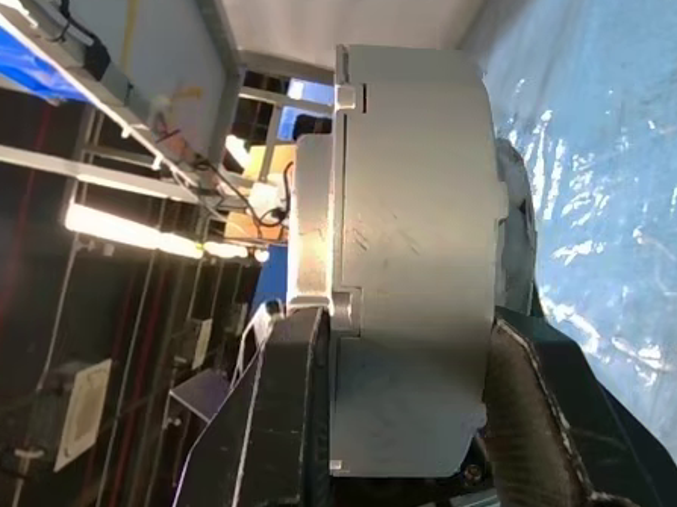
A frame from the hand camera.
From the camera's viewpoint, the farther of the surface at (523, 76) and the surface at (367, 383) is the surface at (523, 76).
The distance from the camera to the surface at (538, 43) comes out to 0.51 metres.
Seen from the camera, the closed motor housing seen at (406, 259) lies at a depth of 0.09 metres.
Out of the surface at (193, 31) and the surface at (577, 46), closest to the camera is the surface at (577, 46).
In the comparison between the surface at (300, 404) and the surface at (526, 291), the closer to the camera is the surface at (300, 404).
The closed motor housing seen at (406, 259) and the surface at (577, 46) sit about 0.39 metres from each other.
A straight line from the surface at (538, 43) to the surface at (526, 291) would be 0.47 metres long.
